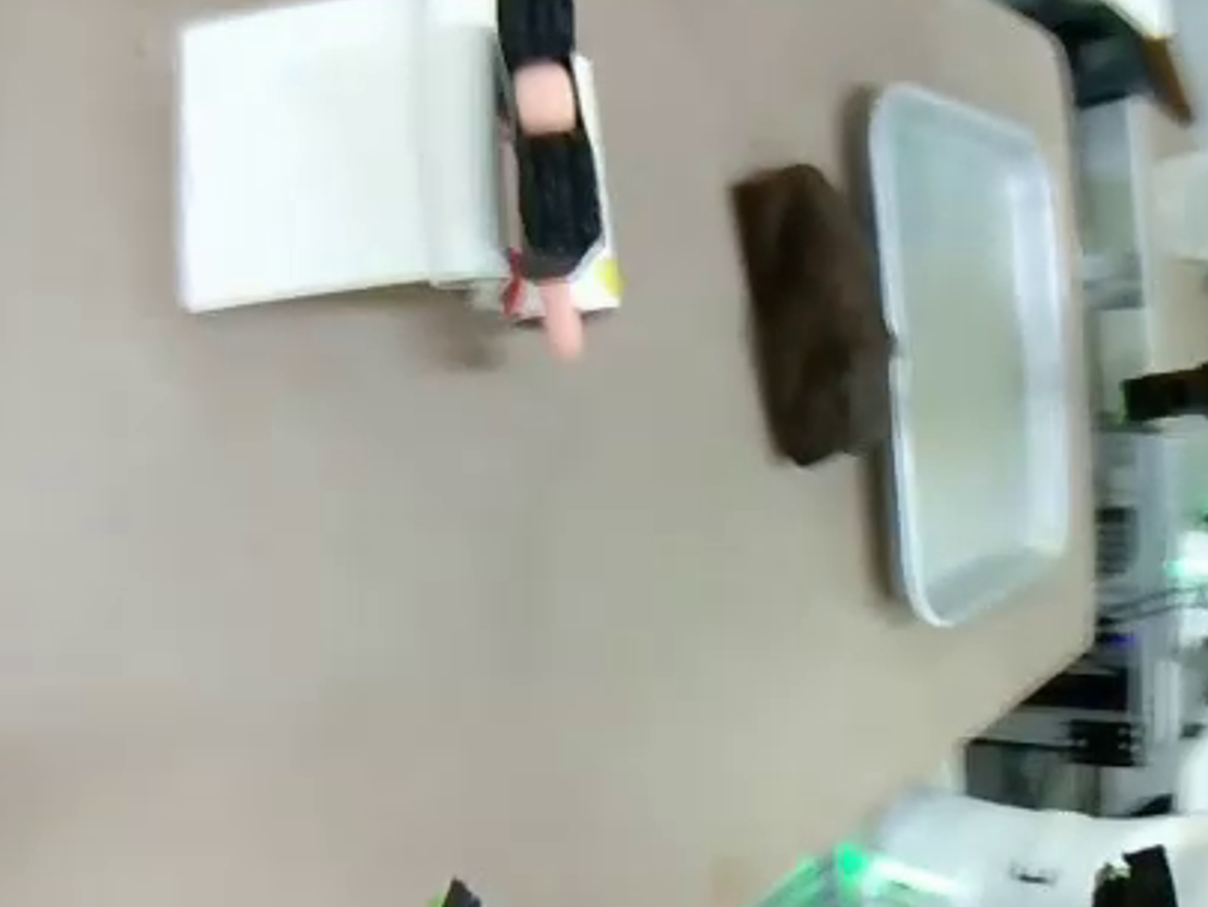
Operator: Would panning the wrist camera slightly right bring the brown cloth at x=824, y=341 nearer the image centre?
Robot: yes
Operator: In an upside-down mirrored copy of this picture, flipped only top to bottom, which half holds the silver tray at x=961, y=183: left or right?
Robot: right
